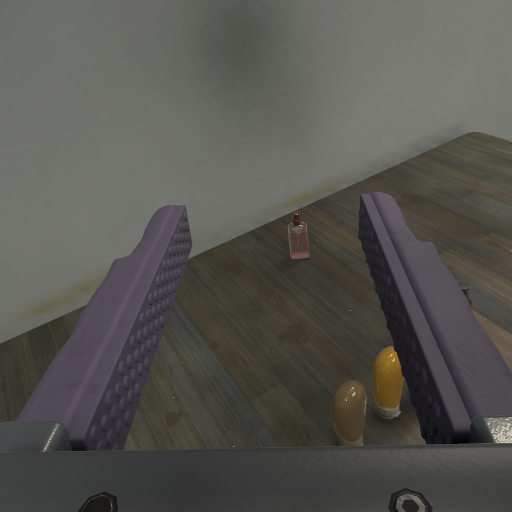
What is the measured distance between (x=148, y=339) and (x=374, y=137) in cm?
102.0

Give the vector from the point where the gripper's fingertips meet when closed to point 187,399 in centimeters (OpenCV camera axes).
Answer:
(-10.0, 20.9, 46.5)

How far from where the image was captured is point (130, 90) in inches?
29.26

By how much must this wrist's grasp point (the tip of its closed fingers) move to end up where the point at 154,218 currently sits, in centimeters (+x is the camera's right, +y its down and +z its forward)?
(-4.0, 0.0, -1.1)

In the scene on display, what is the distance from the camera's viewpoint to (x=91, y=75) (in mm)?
705

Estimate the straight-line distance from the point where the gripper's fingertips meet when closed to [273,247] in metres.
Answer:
0.72

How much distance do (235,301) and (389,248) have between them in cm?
66.2

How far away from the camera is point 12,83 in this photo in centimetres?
66.0

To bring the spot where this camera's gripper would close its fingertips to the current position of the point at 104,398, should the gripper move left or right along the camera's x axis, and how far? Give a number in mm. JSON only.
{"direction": "left", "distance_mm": 35}

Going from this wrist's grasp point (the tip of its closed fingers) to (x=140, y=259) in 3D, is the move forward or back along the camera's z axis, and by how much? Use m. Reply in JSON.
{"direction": "back", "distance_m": 0.037}

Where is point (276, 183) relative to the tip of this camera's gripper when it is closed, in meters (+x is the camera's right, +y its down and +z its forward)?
(0.037, -0.139, 0.807)

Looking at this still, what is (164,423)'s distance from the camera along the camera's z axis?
1.994ft

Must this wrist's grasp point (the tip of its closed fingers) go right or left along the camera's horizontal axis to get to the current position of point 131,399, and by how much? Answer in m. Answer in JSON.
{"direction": "left", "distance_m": 0.033}

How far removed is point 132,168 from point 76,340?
0.74m

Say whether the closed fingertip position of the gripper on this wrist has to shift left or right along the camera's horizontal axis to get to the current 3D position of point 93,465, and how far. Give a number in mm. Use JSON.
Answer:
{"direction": "left", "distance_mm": 28}

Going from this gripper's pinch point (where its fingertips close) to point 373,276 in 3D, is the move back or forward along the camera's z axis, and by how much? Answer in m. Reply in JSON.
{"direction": "back", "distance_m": 0.030}

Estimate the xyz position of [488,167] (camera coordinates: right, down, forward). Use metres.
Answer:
(0.508, -0.193, 1.015)

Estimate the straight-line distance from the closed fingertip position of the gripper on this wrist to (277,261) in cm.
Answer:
68.4

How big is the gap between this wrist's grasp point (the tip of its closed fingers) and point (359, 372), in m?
0.51

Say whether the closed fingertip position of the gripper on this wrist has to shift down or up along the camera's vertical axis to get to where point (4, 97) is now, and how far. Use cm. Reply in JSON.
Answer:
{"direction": "up", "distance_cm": 21.4}
